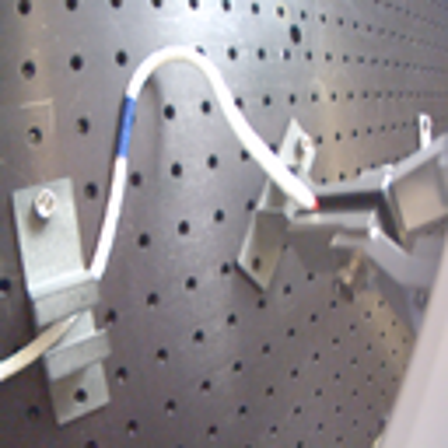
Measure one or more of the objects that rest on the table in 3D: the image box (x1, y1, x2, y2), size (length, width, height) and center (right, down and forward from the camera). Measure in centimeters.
- gray metal bracket: [14, 178, 108, 424], [9.0, 3.1, 3.0], [-7.4, 3.0, 15.7] cm

